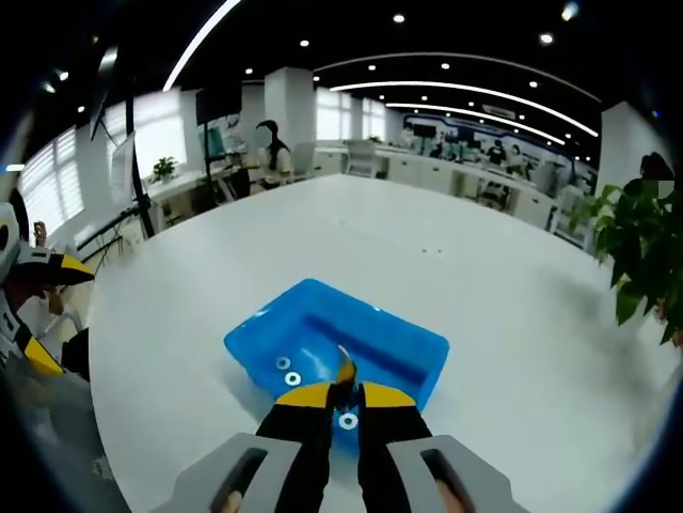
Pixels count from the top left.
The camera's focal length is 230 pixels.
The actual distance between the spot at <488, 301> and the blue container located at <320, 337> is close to 26 cm.
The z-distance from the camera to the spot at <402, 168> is 237 cm.
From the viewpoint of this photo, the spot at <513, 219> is 66 cm away.
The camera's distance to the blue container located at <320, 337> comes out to 25 cm.
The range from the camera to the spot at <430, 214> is 61 cm.
